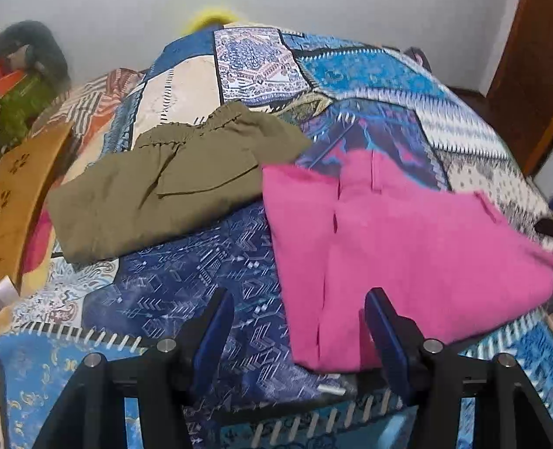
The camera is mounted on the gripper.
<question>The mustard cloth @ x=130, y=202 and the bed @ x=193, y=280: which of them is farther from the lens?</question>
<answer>Probably the mustard cloth.</answer>
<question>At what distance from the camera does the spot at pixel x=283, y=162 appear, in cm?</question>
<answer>Approximately 26.2 cm.</answer>
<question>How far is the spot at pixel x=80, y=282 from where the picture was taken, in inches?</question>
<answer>Its depth is about 8.2 in.</answer>
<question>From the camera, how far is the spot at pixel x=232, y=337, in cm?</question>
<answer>15.8 cm or so.</answer>
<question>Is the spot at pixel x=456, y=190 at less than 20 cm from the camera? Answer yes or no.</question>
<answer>No.</answer>
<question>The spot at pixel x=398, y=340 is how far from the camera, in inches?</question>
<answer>It's roughly 3.0 in from the lens.</answer>
